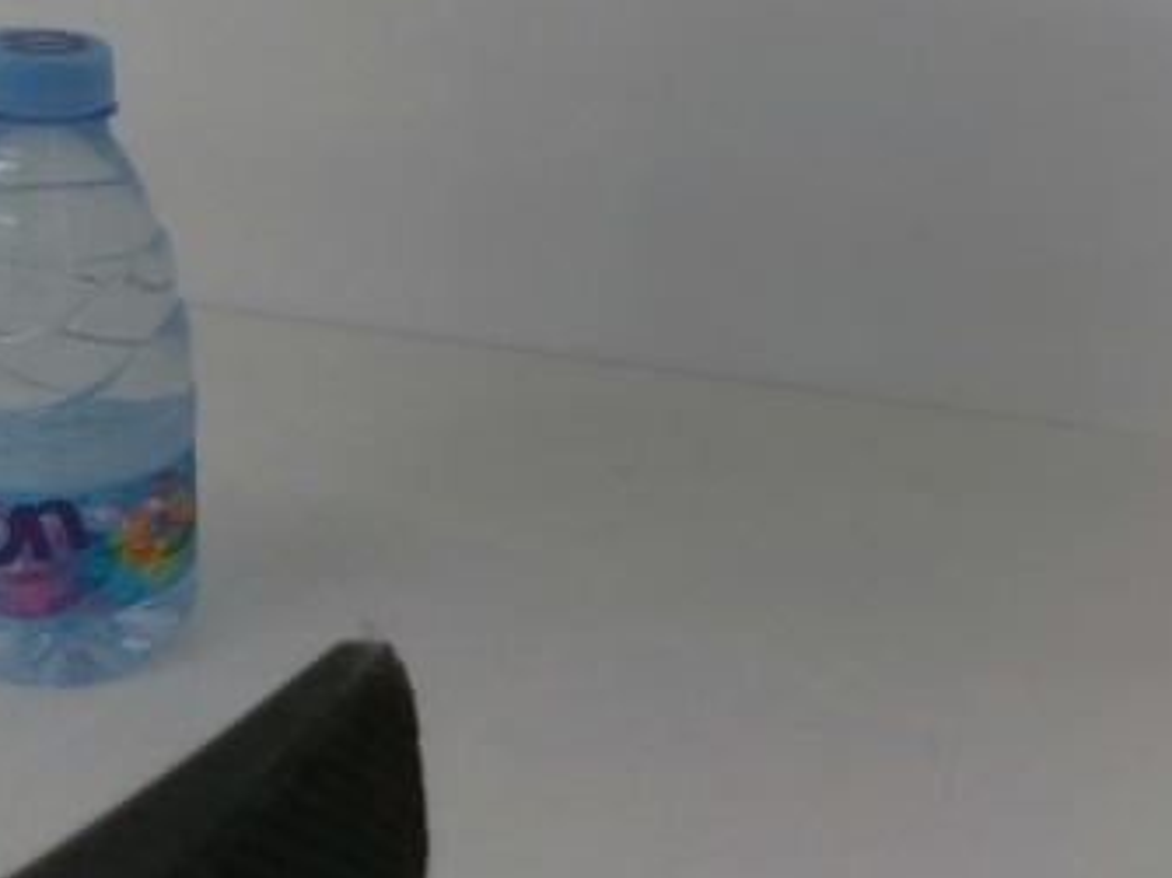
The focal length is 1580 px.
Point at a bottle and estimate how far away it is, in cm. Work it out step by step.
Position in the image: (47, 334)
Edges: (29, 31), (72, 684)
Size in pixels = √((72 − 29)² + (684 − 31)²) = 654 px
Physical size ≈ 16.6 cm
Distance = focal length × physical size / size in pixels = 1580 × 16.6 / 654 = 40.1 cm
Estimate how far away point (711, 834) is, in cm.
40.3
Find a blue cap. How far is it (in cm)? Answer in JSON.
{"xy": [40, 71], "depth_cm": 36.7}
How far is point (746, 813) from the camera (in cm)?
41.3
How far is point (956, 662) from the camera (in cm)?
49.5
